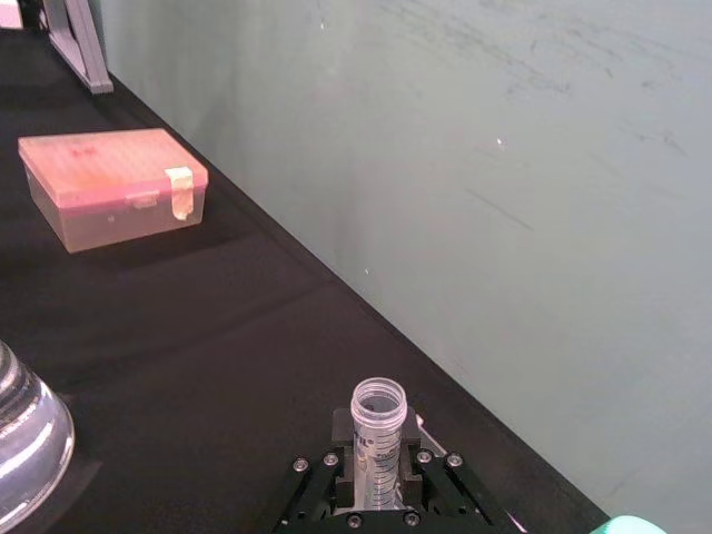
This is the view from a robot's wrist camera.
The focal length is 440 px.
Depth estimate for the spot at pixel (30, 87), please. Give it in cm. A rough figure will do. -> About 50cm.
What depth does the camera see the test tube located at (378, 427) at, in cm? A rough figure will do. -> 14cm.
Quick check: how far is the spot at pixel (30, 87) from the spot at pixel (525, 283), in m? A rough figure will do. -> About 0.69m.
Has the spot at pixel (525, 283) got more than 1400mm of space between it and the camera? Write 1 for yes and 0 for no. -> 0
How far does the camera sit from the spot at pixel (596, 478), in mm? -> The camera is 675mm from the spot at pixel (596, 478).
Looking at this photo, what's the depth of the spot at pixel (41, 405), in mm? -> 199mm from the camera.
